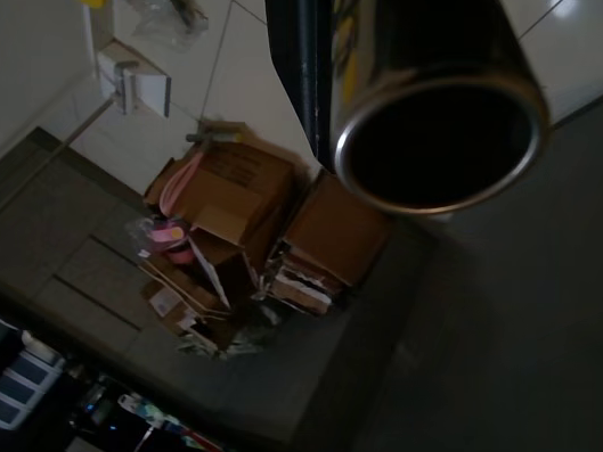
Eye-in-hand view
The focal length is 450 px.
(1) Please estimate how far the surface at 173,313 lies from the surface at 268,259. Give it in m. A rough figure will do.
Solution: The distance is about 0.34 m.
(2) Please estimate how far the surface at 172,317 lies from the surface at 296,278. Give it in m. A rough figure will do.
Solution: The distance is about 0.41 m.
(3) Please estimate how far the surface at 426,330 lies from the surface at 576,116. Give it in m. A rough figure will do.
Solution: The distance is about 0.52 m.
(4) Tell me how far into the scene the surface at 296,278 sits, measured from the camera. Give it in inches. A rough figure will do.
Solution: 50 in, roughly.
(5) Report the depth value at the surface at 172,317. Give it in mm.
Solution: Depth: 1383 mm.
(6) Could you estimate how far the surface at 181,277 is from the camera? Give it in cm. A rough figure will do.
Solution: 135 cm.
